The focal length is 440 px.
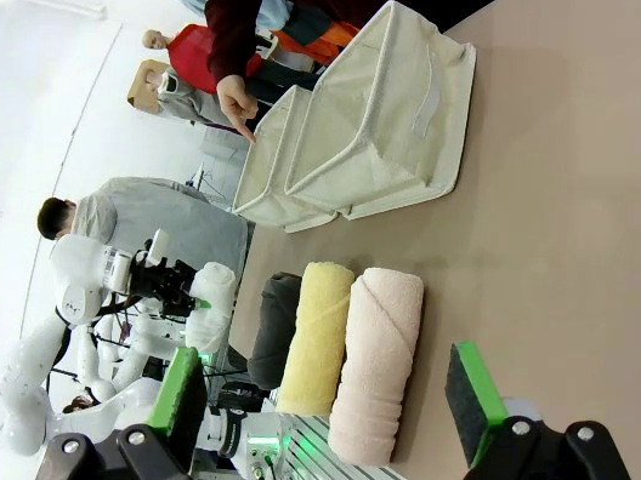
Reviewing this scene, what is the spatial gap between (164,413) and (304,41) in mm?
2229

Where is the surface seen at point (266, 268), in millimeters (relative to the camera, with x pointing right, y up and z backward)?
(-133, -70, -1078)

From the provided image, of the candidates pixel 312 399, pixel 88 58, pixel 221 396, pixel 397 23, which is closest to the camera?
pixel 397 23

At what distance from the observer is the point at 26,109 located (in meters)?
3.971

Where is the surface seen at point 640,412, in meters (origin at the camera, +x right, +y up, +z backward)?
(0.214, -0.117, -0.224)

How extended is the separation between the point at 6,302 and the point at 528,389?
4860mm

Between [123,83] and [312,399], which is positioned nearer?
[312,399]

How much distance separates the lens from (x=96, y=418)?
2.832 ft

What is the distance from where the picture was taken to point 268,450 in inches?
39.60

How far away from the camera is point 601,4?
33.0 centimetres

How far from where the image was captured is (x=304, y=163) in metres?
0.710

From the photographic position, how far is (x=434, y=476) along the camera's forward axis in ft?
1.257

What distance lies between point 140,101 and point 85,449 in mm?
5262

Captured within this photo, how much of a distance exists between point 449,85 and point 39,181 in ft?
15.599

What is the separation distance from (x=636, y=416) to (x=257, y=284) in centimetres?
96.0

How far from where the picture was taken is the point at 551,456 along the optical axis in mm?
85

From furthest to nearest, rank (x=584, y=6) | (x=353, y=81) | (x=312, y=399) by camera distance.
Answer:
(x=353, y=81)
(x=312, y=399)
(x=584, y=6)

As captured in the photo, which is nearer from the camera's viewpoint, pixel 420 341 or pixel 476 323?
pixel 476 323

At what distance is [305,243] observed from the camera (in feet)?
2.885

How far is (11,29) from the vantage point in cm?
386.6

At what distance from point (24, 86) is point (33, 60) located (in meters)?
0.347

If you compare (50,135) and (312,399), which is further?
(50,135)

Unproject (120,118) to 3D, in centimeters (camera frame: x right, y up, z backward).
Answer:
(-227.1, 137.9, -452.2)
